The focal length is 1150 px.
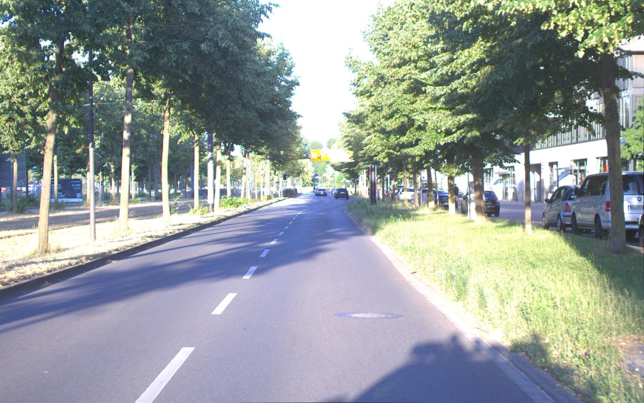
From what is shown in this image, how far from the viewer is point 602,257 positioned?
23777mm

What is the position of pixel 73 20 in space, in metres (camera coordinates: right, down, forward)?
(-4.84, -3.45, 22.59)

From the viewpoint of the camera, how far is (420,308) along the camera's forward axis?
594 inches

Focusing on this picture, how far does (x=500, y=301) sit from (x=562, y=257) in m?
10.2

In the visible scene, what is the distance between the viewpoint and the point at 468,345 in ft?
37.4

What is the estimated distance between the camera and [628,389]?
26.7 feet

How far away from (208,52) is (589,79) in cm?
1354

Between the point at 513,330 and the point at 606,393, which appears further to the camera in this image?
the point at 513,330

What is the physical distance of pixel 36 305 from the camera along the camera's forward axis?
1511 centimetres

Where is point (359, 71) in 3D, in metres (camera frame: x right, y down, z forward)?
(1.47, -4.62, 42.43)

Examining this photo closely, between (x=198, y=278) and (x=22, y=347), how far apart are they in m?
8.68

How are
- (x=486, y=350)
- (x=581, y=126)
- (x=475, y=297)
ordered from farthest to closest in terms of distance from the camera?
(x=581, y=126), (x=475, y=297), (x=486, y=350)

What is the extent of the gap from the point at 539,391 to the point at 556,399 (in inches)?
14.9

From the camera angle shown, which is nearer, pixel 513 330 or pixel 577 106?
pixel 513 330

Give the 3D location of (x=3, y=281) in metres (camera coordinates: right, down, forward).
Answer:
(-4.43, 1.17, 16.10)

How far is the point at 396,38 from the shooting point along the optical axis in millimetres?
44862

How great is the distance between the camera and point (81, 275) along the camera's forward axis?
20.0m

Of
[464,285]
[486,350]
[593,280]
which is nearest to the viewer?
[486,350]

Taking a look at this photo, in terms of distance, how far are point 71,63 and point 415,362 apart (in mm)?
15718

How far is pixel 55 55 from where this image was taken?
24.6 m

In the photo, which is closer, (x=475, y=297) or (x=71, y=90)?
(x=475, y=297)

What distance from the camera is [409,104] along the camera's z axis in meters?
40.9

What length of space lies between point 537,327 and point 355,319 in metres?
3.09
